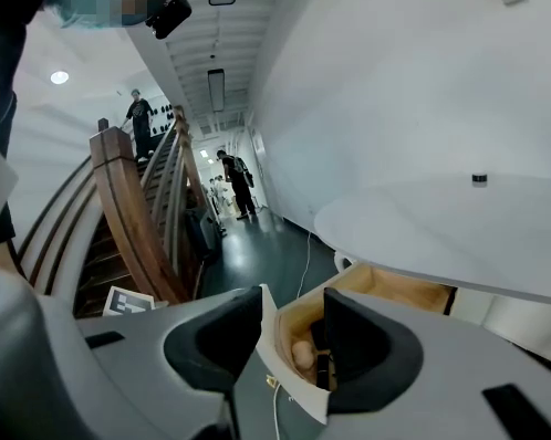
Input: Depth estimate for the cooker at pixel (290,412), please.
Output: I can't answer that: there isn't a cooker in the photo.
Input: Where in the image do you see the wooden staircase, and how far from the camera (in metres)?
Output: (139,221), 0.65 meters
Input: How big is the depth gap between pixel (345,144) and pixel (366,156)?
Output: Roughly 0.13 meters
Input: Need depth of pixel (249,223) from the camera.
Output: Roughly 3.46 meters
